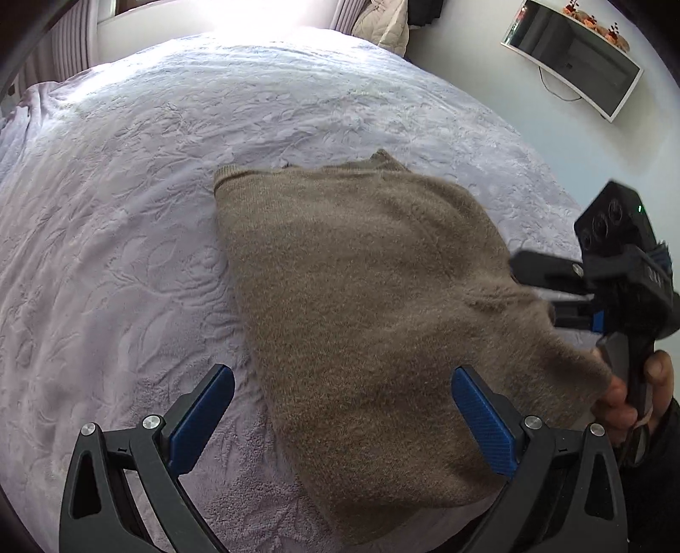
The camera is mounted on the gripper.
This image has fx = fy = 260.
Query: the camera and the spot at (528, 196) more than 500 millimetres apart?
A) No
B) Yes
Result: A
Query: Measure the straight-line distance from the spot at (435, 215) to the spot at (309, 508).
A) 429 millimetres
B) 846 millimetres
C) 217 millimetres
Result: C
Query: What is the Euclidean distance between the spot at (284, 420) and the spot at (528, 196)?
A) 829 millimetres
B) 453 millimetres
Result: B
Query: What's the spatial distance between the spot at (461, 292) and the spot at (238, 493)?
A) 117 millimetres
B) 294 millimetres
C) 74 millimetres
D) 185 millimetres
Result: D
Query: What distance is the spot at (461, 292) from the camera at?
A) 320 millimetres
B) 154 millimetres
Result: B
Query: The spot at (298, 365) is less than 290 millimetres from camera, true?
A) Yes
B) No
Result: A
